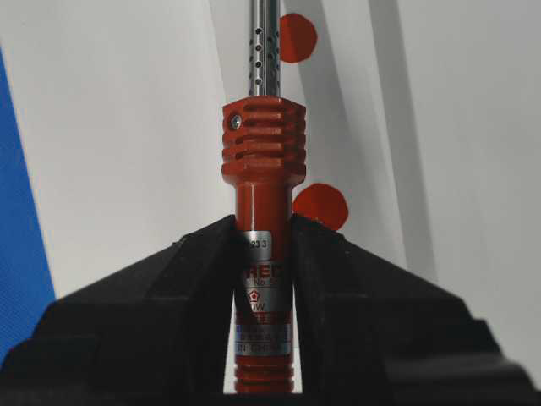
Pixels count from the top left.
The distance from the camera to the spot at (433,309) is 8.3 cm.
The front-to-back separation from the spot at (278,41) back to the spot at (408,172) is 5.1 cm.
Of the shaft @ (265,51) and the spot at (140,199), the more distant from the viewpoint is the spot at (140,199).
